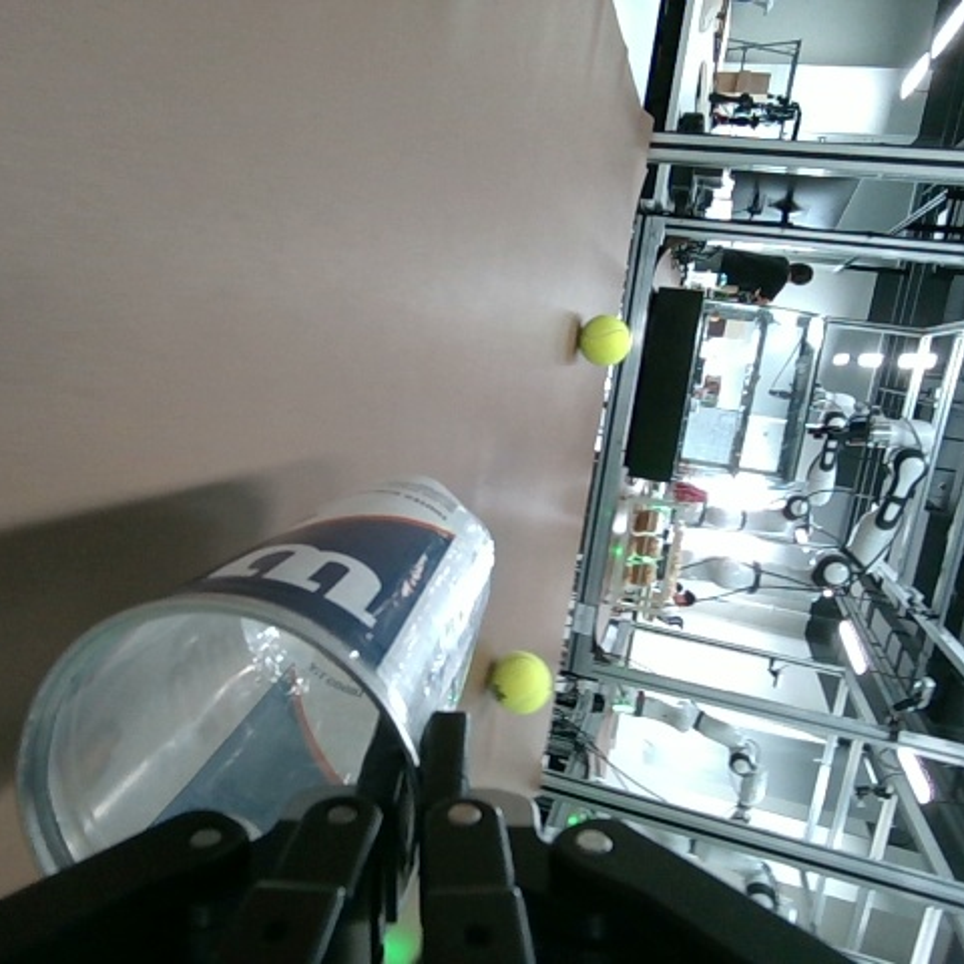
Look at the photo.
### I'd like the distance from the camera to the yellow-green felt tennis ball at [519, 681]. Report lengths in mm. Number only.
848

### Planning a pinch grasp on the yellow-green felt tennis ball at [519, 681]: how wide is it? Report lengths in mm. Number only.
68

